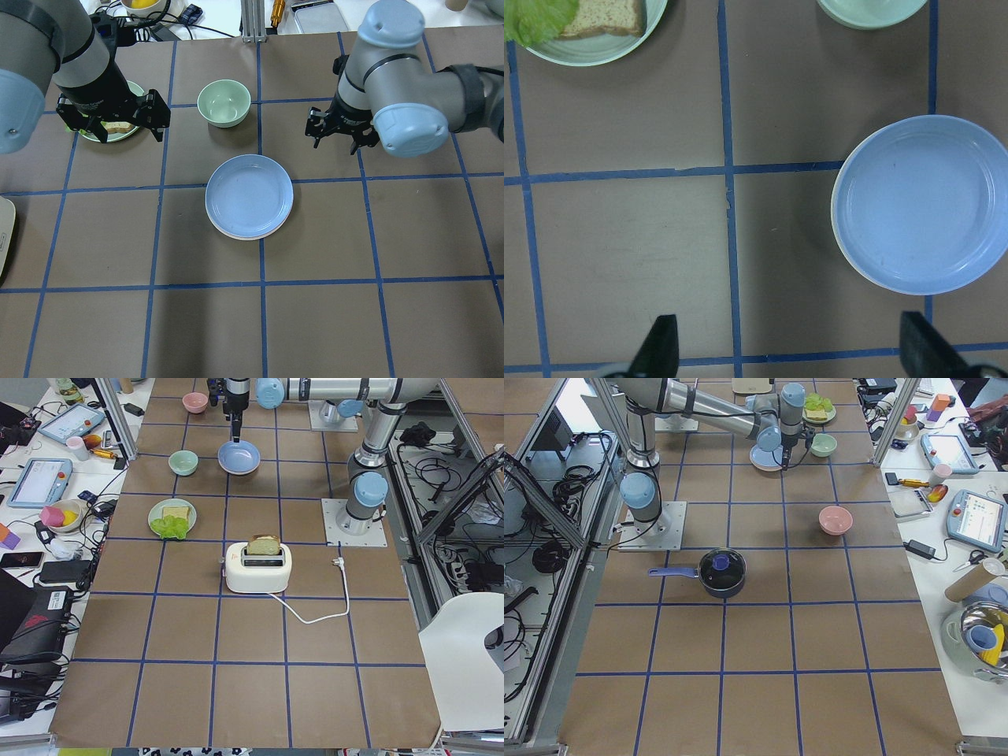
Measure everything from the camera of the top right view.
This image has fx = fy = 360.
Input: Check whether the blue plate at (x=921, y=205) sits less than 18 centimetres away from the jaw tips. Reply YES or NO.
Output: NO
